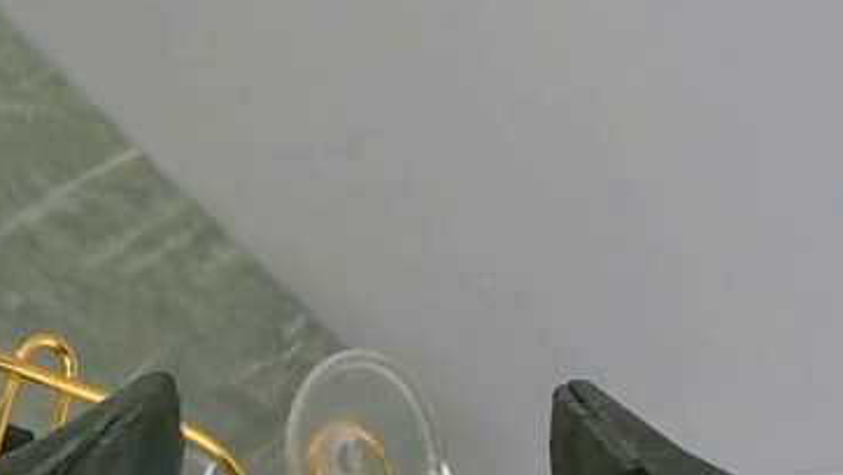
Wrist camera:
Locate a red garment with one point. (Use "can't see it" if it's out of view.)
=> can't see it
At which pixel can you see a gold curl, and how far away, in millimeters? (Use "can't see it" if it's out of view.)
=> (362, 455), 303 mm
